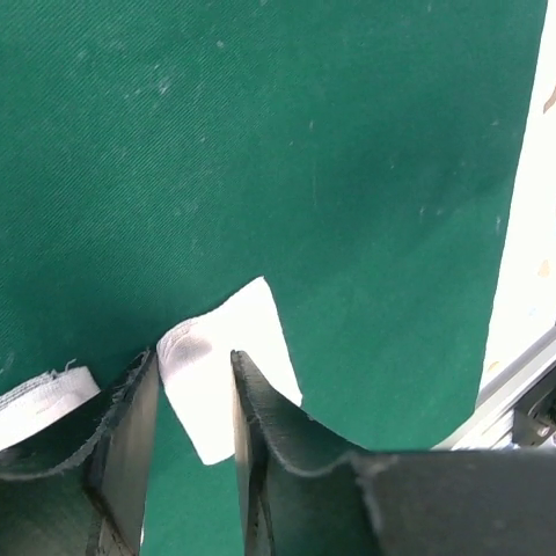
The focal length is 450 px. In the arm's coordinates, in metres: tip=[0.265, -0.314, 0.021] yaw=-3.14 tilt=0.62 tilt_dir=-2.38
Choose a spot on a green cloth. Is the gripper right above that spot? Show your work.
Green cloth: pixel (71, 173)
Going straight down, the gripper lands at: (186, 347)
Gap right in the image ≈ -0.031 m
Gap up in the image ≈ 0.061 m
Image right, in the arm's axes = (cos(yaw), sin(yaw)) = (cos(-3.14), sin(-3.14)) = (-1.000, -0.002)
Image up, in the arm's axes = (-sin(yaw), cos(yaw)) = (0.002, -1.000)
Move = gap right · image right + gap up · image up = -0.031 · (-1.000, -0.002) + 0.061 · (0.002, -1.000) = (0.031, -0.061) m
New position = tip + move = (0.265, -0.314) + (0.031, -0.061) = (0.296, -0.375) m
Length of the move = √(0.031² + (-0.061)²) = 0.068 m
Lined up (within 0.02 m)? 0.068 ≥ 0.02, so no
